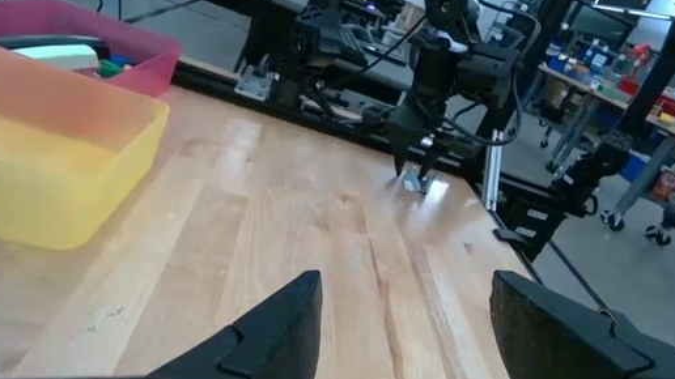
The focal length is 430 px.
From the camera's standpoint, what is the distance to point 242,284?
348 mm

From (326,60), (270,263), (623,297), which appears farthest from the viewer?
(623,297)

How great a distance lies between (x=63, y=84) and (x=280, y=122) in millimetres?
325

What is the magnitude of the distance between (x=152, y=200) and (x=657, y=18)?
5420 mm

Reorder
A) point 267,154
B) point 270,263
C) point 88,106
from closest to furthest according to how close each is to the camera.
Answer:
point 270,263 → point 88,106 → point 267,154

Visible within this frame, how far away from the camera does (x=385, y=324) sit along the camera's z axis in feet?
1.182

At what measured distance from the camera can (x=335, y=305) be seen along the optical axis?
1.187 feet

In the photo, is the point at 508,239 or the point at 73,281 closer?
the point at 73,281

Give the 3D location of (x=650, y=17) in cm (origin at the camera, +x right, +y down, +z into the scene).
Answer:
(323.7, -178.0, 423.4)

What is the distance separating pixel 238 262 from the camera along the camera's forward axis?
37.0 centimetres

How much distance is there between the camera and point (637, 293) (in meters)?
2.709

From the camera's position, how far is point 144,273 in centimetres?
32.3

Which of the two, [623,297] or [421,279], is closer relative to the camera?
[421,279]

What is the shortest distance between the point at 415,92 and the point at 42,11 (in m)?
0.505

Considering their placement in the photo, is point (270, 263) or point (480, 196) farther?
point (480, 196)

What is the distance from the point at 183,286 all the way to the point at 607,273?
324.3 centimetres

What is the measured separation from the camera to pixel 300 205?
1.607ft

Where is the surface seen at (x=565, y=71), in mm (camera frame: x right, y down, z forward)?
(2453, -1272, 4449)

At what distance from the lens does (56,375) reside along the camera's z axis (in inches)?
9.61

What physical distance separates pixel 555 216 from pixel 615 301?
7.256 ft

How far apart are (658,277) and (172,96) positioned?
377.5cm

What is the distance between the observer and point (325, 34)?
673mm

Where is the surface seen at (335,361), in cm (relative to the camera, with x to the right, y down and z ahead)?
(-0.1, 12.7, 30.8)
